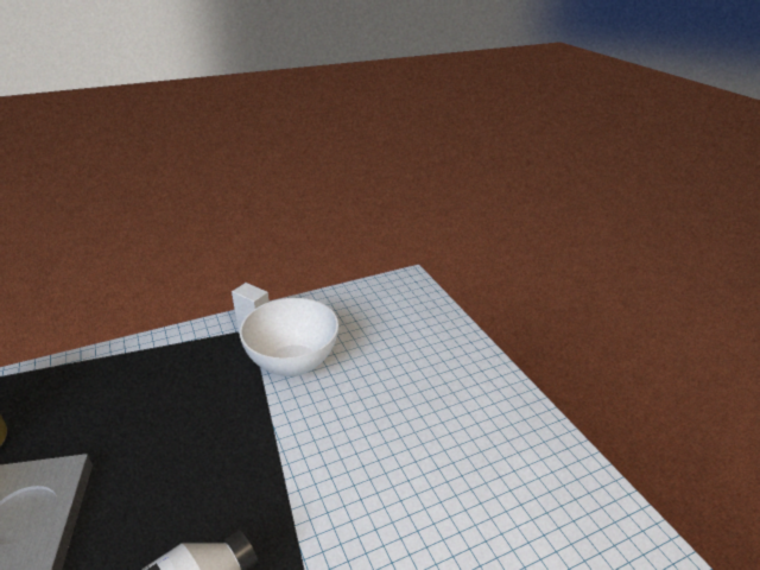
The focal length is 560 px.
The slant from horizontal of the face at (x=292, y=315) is 67°.
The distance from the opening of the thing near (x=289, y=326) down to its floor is 1.9 inches.
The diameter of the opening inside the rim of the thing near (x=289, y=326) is 4.0 inches.
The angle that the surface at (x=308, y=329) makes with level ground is 54°.
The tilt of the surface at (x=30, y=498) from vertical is 90°.
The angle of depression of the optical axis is 34°.
